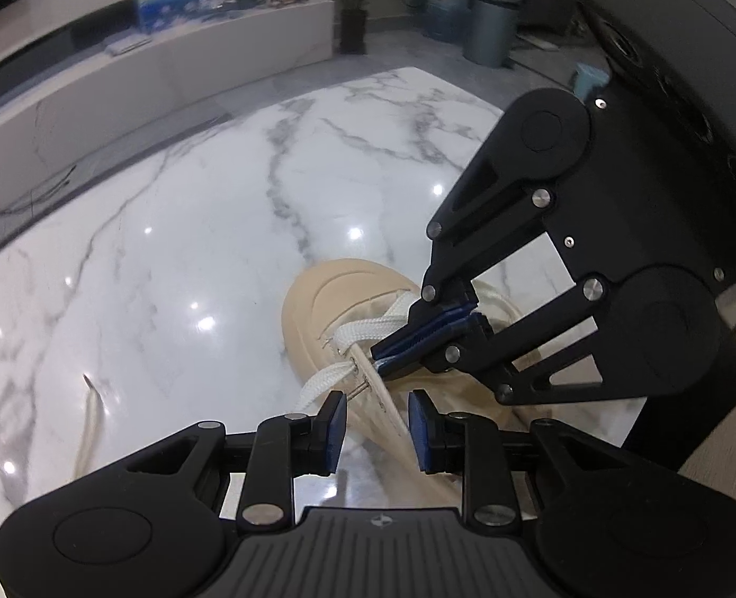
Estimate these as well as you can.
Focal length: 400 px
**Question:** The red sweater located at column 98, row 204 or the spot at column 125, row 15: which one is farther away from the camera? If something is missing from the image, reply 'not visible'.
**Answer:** not visible

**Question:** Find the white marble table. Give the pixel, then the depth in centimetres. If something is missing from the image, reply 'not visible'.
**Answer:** column 171, row 229, 36 cm

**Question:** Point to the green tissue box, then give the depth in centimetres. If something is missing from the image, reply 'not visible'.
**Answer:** not visible

